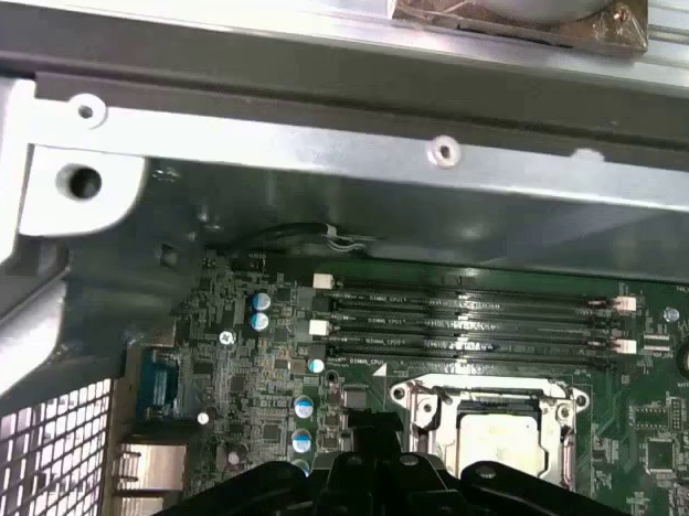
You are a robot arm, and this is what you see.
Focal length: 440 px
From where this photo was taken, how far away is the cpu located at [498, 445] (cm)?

~20.5 centimetres

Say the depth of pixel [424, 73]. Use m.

~0.065 metres

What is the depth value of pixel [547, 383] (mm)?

~217 millimetres

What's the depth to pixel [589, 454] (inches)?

~8.6 inches

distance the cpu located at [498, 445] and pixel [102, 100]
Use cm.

~21.2 centimetres

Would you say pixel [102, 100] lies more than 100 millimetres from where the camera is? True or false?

false

